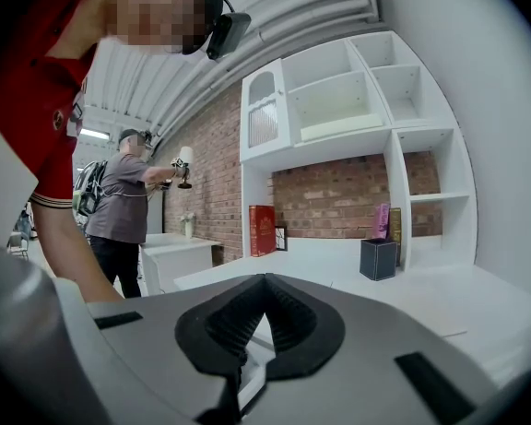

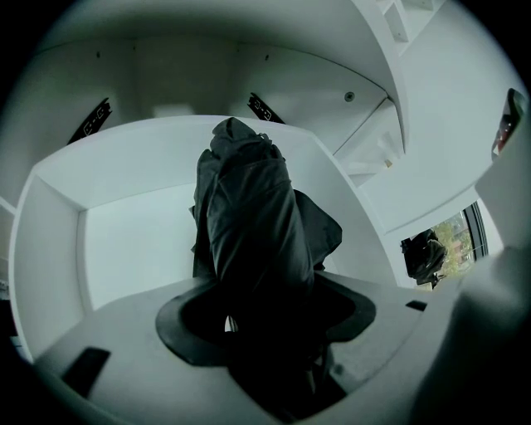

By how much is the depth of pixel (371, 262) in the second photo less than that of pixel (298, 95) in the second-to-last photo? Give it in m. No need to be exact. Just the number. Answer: 0.47
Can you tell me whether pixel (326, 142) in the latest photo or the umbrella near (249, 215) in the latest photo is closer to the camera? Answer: umbrella near (249, 215) in the latest photo
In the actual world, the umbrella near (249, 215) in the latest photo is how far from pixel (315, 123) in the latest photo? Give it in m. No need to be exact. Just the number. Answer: 0.18
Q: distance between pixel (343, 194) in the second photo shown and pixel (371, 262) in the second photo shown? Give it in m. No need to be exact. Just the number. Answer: 0.09
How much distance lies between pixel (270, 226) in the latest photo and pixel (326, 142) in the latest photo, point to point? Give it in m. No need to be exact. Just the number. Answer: 0.17
